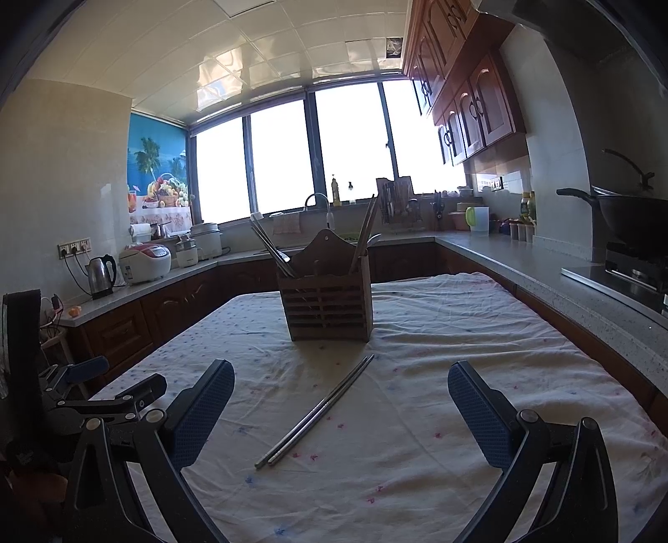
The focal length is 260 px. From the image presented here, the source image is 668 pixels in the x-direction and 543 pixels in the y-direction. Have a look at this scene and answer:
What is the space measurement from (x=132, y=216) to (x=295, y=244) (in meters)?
1.394

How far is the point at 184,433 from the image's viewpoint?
2.44 inches

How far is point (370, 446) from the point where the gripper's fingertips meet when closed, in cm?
13.3

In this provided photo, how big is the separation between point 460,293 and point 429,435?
43.1 centimetres

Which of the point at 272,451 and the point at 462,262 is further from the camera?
the point at 462,262

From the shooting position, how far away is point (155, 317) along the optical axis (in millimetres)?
1045

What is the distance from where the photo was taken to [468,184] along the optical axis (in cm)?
186.8

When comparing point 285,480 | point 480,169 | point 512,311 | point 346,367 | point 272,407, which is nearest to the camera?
point 285,480

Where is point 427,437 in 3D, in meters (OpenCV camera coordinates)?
(0.082, 0.139, 0.199)

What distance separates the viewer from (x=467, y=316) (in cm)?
43.8

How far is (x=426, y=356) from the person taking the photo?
33.8cm

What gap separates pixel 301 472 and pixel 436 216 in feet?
5.908

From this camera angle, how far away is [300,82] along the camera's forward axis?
1.797 m

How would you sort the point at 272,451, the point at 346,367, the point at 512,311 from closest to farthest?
the point at 272,451 → the point at 346,367 → the point at 512,311

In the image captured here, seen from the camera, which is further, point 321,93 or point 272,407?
point 321,93

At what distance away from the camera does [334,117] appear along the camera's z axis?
76.13 inches

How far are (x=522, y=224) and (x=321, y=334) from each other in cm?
103.5

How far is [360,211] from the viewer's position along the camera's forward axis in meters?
1.923

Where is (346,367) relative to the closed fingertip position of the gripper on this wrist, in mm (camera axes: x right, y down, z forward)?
(9, 74, 215)

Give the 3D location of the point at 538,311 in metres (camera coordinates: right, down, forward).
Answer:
(0.394, 0.049, 0.395)

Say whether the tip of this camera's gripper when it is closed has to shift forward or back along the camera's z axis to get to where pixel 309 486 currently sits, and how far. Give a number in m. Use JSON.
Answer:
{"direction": "forward", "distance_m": 0.033}

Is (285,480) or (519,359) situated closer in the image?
(285,480)

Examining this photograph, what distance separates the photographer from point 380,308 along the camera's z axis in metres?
0.549

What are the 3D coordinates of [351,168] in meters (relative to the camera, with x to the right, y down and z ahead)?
(0.101, -1.008, 2.030)

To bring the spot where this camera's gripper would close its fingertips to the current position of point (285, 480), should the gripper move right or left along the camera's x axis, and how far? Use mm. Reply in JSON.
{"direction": "left", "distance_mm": 46}

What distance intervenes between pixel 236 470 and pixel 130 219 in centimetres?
208.6

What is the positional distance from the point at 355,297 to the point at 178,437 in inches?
13.80
